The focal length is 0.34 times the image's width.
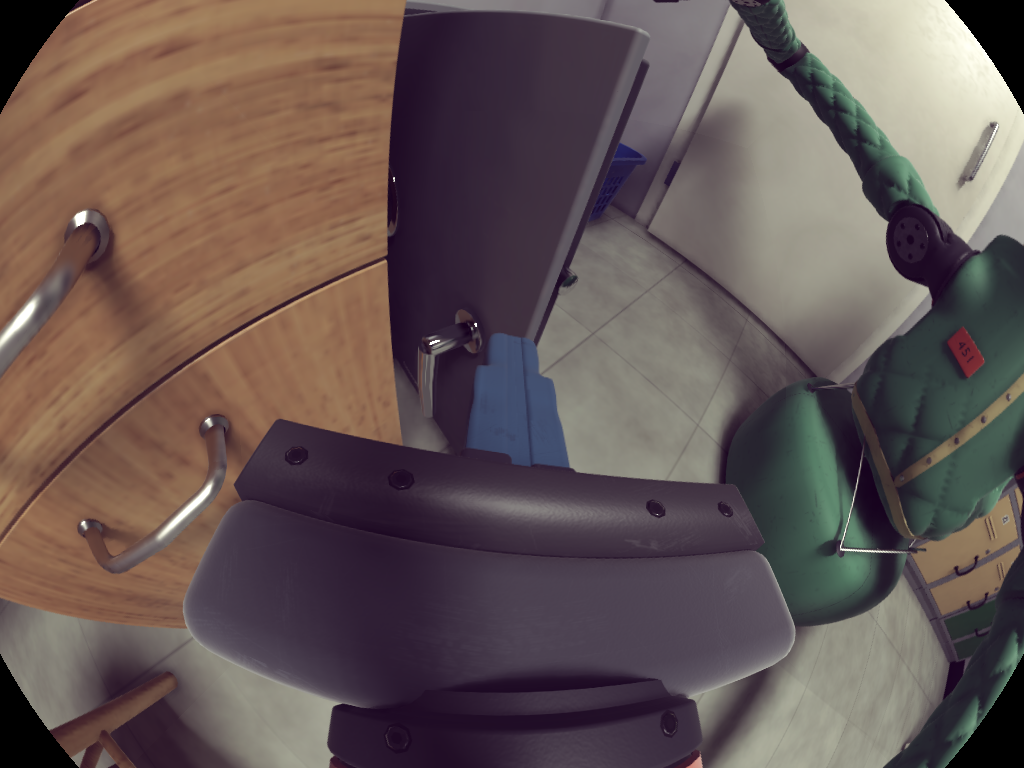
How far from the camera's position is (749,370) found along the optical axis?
82.1 cm

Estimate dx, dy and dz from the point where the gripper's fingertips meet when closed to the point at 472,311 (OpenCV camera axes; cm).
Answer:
(-3.1, -4.6, 12.6)

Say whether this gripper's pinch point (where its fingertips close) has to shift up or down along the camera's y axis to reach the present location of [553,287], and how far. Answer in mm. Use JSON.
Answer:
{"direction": "up", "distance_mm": 46}

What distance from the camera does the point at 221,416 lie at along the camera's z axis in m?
0.154

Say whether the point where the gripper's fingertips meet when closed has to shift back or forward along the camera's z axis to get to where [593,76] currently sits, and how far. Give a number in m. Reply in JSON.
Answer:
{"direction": "back", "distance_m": 0.043}

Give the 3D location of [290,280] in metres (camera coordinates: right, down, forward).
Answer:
(-0.110, -0.052, 0.145)

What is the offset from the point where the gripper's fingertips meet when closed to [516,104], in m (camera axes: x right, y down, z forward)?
(0.004, -0.142, -0.002)

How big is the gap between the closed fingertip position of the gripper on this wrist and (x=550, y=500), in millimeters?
97

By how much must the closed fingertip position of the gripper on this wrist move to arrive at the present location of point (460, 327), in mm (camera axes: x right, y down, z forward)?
(-40, -33, 127)

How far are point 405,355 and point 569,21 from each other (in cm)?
45.9

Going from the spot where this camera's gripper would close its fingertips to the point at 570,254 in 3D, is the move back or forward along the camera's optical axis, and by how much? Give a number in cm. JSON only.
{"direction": "forward", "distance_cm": 6.8}

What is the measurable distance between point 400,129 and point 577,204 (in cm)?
22.9

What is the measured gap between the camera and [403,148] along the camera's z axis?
267mm

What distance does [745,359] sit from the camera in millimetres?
845

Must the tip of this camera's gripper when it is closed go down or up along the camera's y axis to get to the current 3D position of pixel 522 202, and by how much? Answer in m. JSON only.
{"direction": "up", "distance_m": 0.093}

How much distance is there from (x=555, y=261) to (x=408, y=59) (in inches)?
9.55

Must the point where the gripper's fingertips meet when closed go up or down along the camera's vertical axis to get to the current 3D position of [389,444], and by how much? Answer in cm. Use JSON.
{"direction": "down", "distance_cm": 2.4}

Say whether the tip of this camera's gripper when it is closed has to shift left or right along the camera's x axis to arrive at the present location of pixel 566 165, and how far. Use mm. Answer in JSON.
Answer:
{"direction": "right", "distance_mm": 28}

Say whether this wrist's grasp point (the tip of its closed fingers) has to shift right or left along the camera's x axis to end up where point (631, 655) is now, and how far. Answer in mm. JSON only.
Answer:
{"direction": "right", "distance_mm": 19}

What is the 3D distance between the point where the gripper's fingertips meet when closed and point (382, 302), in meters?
0.109
